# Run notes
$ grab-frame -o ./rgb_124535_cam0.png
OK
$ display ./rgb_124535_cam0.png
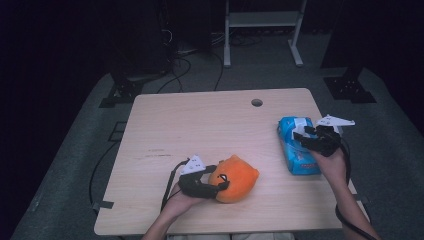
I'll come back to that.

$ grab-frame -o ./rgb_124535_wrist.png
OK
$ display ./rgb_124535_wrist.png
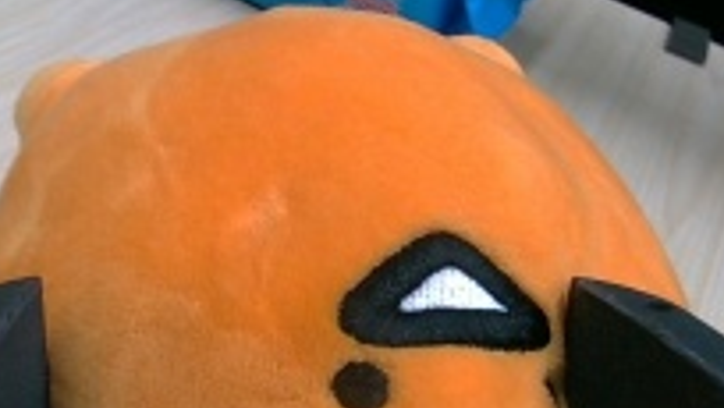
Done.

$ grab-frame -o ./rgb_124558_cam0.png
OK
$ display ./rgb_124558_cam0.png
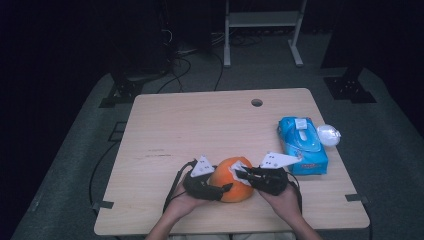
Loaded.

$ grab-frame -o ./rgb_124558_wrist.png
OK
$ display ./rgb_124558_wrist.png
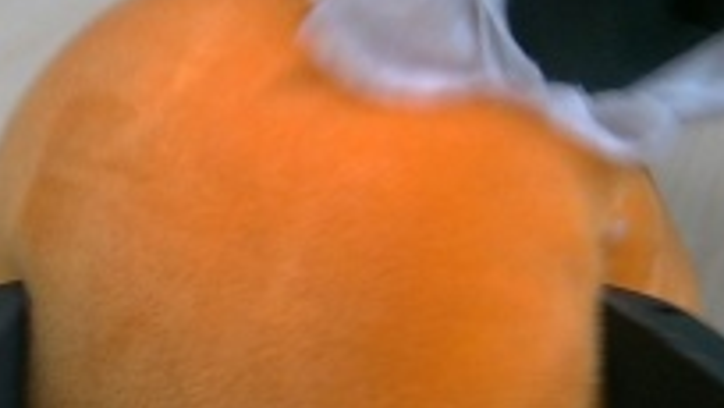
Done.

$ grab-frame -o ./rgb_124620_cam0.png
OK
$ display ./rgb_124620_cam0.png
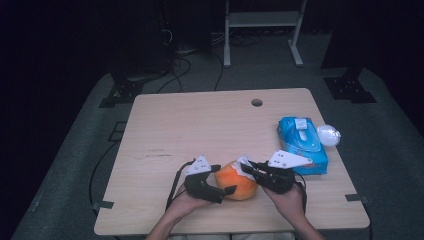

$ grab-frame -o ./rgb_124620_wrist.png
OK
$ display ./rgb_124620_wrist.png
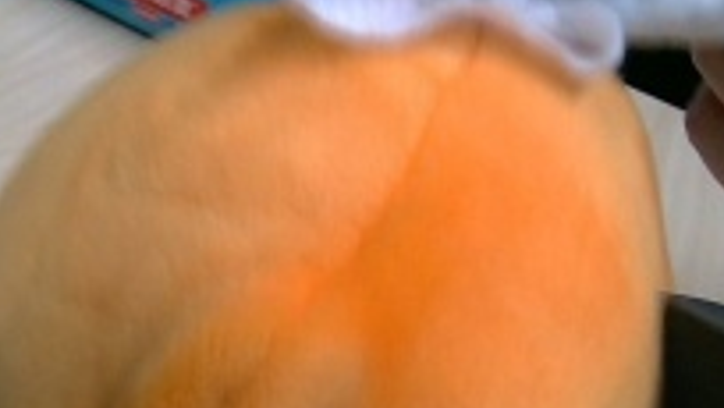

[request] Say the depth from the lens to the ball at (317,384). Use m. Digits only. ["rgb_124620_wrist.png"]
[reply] 0.08
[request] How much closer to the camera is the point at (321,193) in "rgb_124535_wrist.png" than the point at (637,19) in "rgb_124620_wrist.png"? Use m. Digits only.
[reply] 0.02
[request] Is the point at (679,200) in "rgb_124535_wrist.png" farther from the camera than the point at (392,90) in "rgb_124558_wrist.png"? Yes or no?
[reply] Yes.
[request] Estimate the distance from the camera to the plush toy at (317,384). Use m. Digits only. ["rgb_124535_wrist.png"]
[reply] 0.08
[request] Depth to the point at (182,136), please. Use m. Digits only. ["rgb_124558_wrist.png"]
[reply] 0.08
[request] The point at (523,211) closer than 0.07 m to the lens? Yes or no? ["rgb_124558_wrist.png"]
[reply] No.
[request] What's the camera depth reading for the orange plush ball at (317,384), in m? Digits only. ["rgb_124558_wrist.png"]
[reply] 0.07
